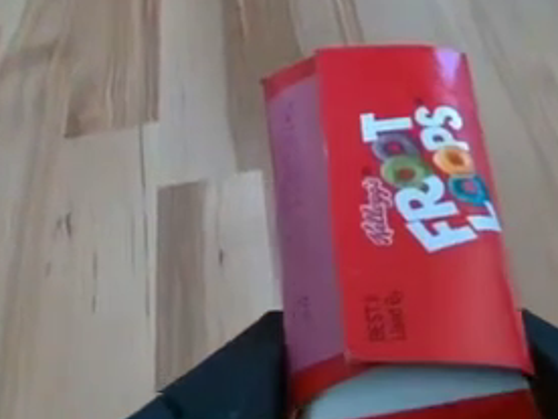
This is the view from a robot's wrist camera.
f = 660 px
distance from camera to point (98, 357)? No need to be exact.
Maybe 24 cm.
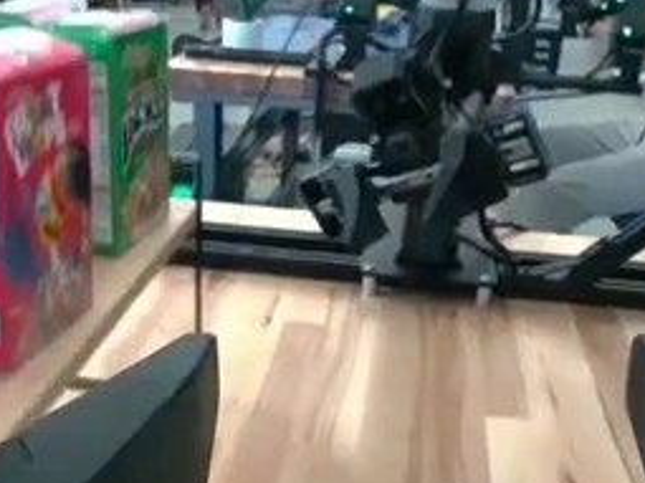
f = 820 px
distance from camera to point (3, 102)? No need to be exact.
Maybe 30 cm.
